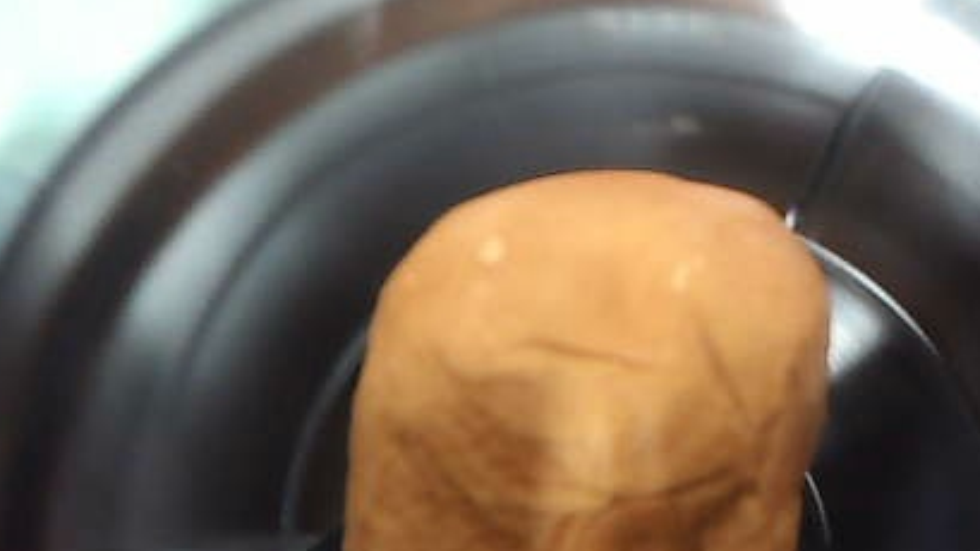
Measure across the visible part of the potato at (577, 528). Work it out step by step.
True size ≈ 4.3 cm
Opposite edges: (343, 510), (797, 545)
Apparent size = √((797 − 343)² + (545 − 510)²) = 455 px
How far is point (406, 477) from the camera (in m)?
0.10
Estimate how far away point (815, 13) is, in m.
0.12
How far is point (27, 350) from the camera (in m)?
0.12
